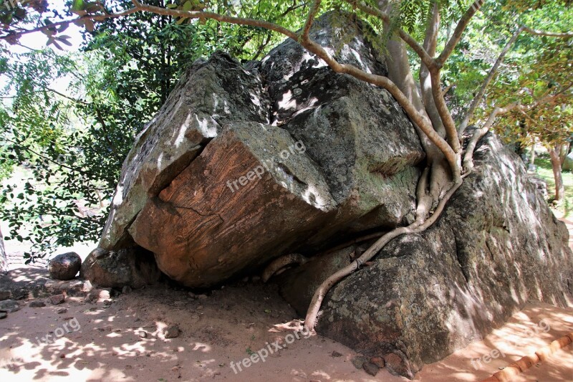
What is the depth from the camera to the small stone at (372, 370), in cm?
362.7
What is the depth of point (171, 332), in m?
4.156
